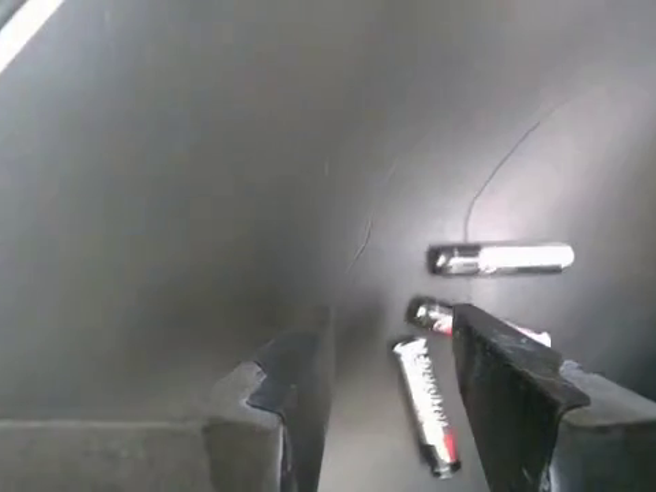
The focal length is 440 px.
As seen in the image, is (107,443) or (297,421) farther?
(297,421)

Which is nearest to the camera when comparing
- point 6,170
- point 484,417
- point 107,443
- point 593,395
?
point 107,443

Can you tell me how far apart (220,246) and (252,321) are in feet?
0.08

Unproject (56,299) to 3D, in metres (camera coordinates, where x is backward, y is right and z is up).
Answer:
(-0.134, -0.080, -0.016)

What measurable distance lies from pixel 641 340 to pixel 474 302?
64 millimetres

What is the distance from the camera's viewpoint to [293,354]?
3.00 inches

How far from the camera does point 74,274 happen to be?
0.13 m

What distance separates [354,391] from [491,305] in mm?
53

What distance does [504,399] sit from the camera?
7.3 centimetres

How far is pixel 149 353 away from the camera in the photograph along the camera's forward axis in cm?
13.5

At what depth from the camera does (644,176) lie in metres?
0.15

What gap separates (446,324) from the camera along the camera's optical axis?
0.14 metres

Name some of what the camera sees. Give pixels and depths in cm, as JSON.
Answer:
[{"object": "batteries", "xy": [432, 412], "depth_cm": 14.1}]

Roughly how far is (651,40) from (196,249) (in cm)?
17.9

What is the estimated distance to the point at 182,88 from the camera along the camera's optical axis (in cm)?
14.0

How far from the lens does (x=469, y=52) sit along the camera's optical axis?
15.0 centimetres

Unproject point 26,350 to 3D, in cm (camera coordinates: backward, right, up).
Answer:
(-13.2, -8.8, -3.1)

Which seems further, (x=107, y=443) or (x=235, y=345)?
(x=235, y=345)
